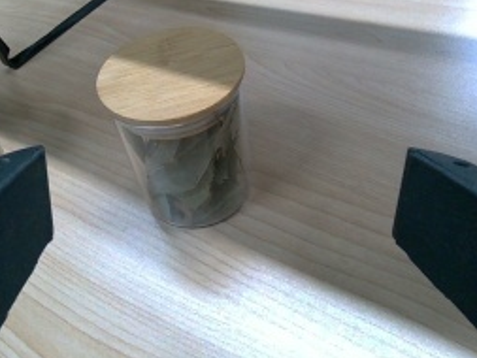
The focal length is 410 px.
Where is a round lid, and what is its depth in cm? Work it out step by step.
Position in the image: (170, 76)
Opposite edges: (102, 100), (242, 54)
Span in the image = sqrt((242 - 102)^2 + (100 - 54)^2) = 147 px
Real span: about 6.5 cm
Distance from the camera = focal length * real span / span in the image = 410 * 6.5 / 147 = 18.1 cm
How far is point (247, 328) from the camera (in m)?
0.183
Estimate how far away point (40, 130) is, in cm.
30.4
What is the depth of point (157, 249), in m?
0.219
